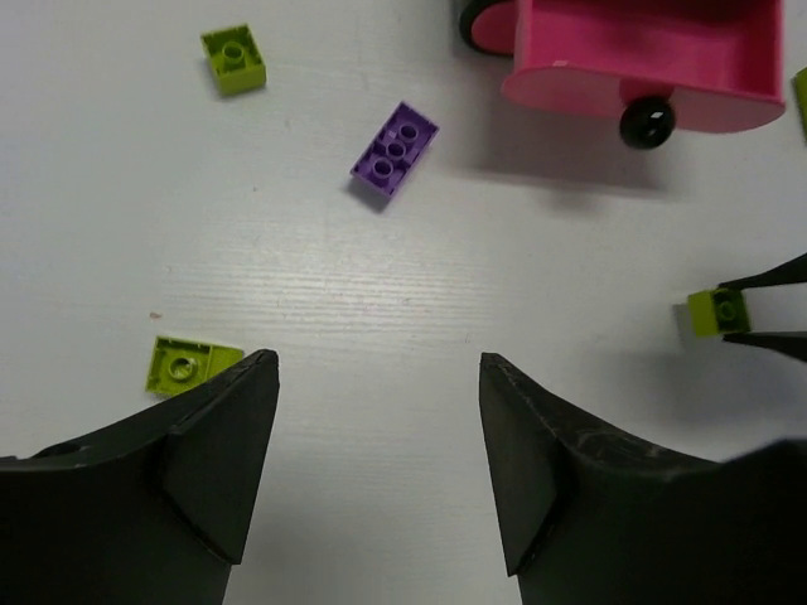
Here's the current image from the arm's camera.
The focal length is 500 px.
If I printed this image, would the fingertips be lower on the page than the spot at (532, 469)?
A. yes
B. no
B. no
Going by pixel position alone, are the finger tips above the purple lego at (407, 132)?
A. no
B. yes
A. no
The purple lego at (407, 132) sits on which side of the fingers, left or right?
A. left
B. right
B. right
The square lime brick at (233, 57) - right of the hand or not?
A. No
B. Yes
A. No
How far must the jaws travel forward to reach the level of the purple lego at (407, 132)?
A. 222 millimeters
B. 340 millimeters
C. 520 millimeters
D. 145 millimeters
A. 222 millimeters
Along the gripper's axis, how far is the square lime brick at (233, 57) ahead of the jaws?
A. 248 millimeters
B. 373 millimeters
A. 248 millimeters
